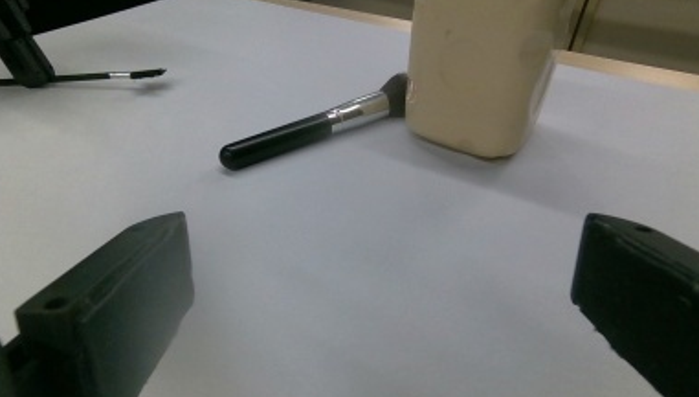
3D distance between the surface at (268, 379) and the surface at (543, 317) (millimeters): 122
extra depth of the surface at (367, 87) over the surface at (259, 249) (millimeters): 142
the surface at (298, 68) z-depth (millimeters): 386
the surface at (268, 379) vs the surface at (11, 210) closest: surface at (268, 379)
the surface at (543, 317) depth (millimeters): 178
